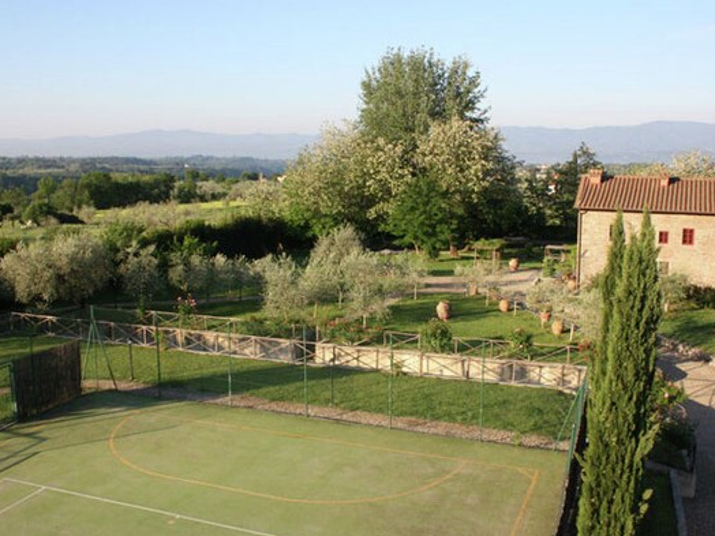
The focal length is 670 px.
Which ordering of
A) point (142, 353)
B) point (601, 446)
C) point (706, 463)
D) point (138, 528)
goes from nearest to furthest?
1. point (601, 446)
2. point (138, 528)
3. point (706, 463)
4. point (142, 353)

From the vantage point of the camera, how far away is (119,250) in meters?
35.5

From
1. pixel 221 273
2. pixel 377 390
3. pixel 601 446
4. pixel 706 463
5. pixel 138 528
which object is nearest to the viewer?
pixel 601 446

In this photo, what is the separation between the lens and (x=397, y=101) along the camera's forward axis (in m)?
58.2

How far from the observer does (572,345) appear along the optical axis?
2629 centimetres

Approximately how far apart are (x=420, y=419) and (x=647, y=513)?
696cm

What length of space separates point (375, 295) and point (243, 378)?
23.9 ft

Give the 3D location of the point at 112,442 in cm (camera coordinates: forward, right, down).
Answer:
(1890, -686, 489)

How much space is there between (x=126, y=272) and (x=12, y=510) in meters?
18.6

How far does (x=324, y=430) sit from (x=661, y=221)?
2591 cm

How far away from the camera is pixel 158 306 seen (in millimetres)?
34760

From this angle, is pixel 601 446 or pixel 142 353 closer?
pixel 601 446

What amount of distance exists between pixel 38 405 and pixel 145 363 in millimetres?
4949

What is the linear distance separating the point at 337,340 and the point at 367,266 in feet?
17.7

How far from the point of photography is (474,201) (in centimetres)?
4919

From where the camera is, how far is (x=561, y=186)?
6007 centimetres

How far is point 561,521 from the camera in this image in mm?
12134

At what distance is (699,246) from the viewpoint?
119ft

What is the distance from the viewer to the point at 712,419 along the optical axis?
2059cm

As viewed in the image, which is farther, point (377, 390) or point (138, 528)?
point (377, 390)

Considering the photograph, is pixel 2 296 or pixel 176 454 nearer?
pixel 176 454

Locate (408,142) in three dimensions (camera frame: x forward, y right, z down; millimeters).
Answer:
(54671, 4189, -10261)

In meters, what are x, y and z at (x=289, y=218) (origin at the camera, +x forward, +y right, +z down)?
(53.60, -5.38, -3.93)
